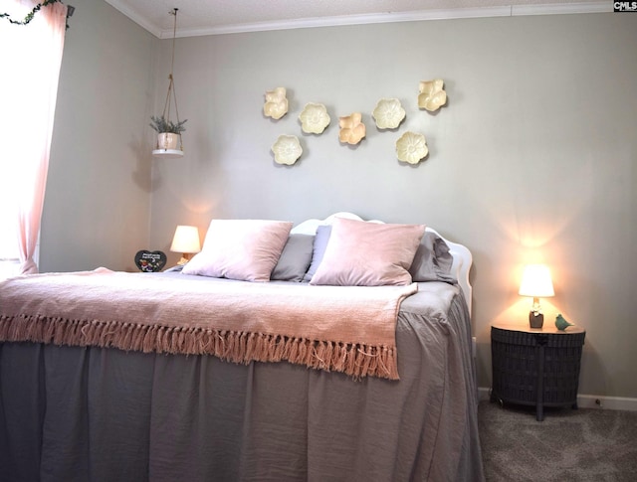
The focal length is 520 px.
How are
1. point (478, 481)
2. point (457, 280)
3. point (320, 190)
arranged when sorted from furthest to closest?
point (320, 190) > point (457, 280) > point (478, 481)

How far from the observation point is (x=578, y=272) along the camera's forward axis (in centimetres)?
332

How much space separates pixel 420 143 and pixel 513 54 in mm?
836

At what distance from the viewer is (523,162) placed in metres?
3.43

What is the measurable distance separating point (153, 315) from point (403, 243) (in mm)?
1512

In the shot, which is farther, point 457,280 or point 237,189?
point 237,189

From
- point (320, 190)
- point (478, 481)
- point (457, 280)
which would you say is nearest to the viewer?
point (478, 481)

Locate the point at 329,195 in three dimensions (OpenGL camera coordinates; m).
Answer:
(0.08, 0.33, -3.74)

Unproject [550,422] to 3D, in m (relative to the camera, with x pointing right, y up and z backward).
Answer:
(1.30, -1.02, -2.91)

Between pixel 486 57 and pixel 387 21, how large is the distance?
0.73 meters

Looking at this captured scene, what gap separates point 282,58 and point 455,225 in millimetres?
1775

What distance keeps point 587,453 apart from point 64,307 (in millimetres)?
2384

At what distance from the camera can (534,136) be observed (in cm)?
341

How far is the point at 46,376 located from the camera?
192 cm

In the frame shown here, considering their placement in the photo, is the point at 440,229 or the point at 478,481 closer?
the point at 478,481

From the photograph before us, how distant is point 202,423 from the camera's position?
1.73m

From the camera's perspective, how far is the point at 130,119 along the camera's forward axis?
151 inches

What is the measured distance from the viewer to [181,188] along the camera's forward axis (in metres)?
4.04

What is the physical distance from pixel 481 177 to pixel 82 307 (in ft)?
8.51

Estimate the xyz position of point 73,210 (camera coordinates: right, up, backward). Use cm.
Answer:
(-154, 19, -328)

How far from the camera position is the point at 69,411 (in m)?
1.87

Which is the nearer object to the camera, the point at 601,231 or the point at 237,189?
the point at 601,231

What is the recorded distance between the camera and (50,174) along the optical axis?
3.11 m
